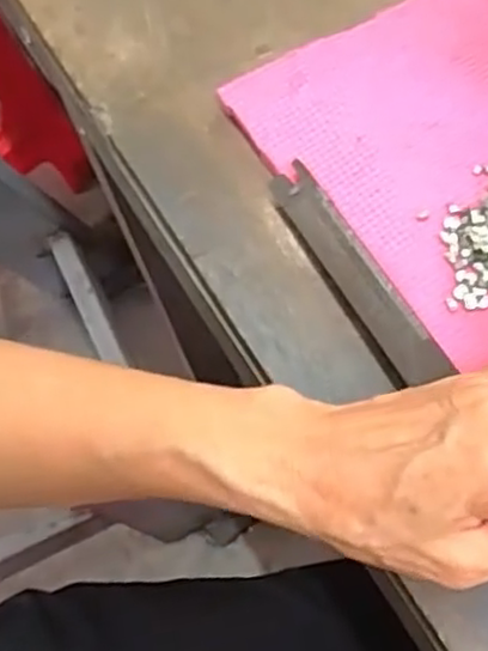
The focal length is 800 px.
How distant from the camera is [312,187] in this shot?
0.383 meters

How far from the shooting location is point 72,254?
1078 mm

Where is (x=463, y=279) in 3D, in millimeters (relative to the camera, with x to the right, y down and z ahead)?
(102, -21, 362)

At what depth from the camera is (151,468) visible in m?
0.299

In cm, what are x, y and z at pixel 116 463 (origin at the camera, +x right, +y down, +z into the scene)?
(-4.6, 5.2, 30.5)

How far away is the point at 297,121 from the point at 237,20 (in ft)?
0.302

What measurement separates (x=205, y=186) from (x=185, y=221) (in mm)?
23

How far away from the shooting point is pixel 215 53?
458 mm

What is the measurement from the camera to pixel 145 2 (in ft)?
1.581

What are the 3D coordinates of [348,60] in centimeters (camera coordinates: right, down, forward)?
(5.6, -13.8, 42.8)

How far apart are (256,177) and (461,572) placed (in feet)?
0.742

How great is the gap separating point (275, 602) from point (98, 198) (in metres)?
0.865

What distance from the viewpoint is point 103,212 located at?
1277mm

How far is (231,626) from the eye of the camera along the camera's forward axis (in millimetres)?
506

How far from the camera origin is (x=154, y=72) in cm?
45.6

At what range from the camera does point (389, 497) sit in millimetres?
264
